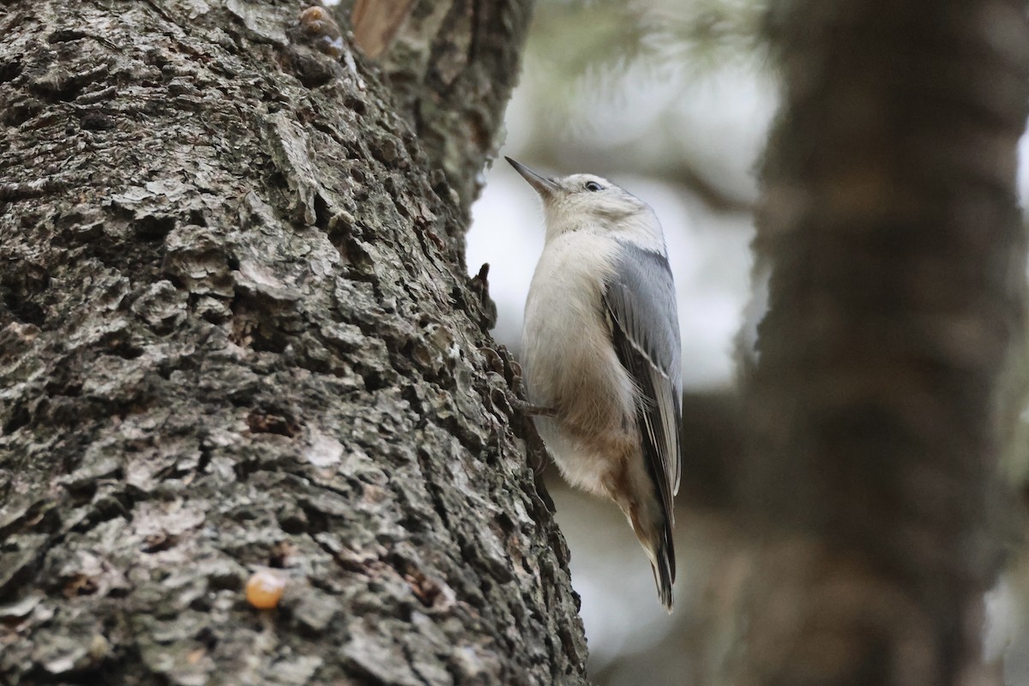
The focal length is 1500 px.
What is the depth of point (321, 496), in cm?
27.2
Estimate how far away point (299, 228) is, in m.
0.311
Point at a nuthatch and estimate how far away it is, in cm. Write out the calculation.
Pixel: (608, 355)
Edges: (577, 176), (670, 611)
Span in the image = √((670 − 577)² + (611 − 176)²) = 445 px
True span ≈ 12.3 cm
Depth = focal length × true span ÷ span in the image = 1500 × 12.3 ÷ 445 = 41.5 cm
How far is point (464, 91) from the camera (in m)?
0.431
